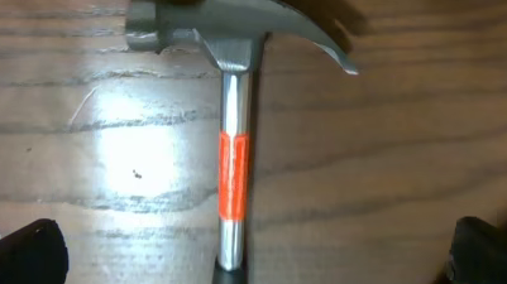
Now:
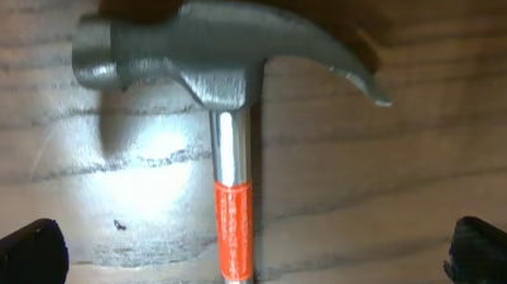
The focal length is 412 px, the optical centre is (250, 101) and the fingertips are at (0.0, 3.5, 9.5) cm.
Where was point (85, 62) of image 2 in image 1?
[134, 28]
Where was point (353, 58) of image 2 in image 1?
[331, 40]
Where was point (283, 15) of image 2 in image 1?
[281, 4]
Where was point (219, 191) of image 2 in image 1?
[223, 140]
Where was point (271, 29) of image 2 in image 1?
[272, 13]
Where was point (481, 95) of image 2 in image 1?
[427, 77]
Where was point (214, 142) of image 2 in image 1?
[222, 100]
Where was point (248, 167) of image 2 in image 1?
[248, 122]
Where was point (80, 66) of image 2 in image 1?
[130, 31]
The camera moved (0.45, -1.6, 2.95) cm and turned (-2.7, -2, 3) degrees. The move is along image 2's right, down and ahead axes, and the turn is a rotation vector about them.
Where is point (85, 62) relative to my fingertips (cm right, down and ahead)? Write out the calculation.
Match in image 1: (134, 28)
Lens distortion: small
With the camera's turn undone = (134, 28) rotated by (2.7, 2, -3) degrees = (144, 14)
Parallax in x = 144 - 85 = 59 px
Pixels from centre = 144 - 250 = -106 px
Depth = (focal length * move right - pixels from centre * move ahead) / parallax = (412 * 0.45 - (-106) * 2.95) / 59 = (185.4 - (-312.7)) / 59 = 498.1 / 59 = 8.4 cm
Right of the camera = (x - centre x) * depth / focal length = (85 - 250) * 8.4 / 412 = -3.4 cm
Down from the camera = (y - centre y) * depth / focal length = (62 - 101) * 8.4 / 412 = -0.8 cm
From the fingertips = (right, down, depth) - fingertips = (-3.4, -0.8, 8.4) - (0.0, 3.5, 9.5) = (-3.4, -4.3, -1.1) cm
Between the fingers? no
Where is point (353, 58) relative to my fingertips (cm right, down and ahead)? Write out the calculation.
Match in image 1: (331, 40)
Lens distortion: small
With the camera's turn undone = (331, 40) rotated by (2.7, 2, -3) degrees = (343, 15)
Parallax in y = 15 - 58 = -43 px
Pixels from centre = 15 - 101 = -86 px
Depth = (focal length * move down - pixels from centre * move ahead) / parallax = (412 * (-1.6) - (-86) * 2.95) / (-43) = (-659.2 - (-253.7)) / (-43) = -405.5 / (-43) = 9.4 cm
Right of the camera = (x - centre x) * depth / focal length = (353 - 250) * 9.4 / 412 = 2.4 cm
Down from the camera = (y - centre y) * depth / focal length = (58 - 101) * 9.4 / 412 = -1.0 cm
From the fingertips = (right, down, depth) - fingertips = (2.4, -1.0, 9.4) - (0.0, 3.5, 9.5) = (2.4, -4.5, -0.1) cm
Between the fingers? no
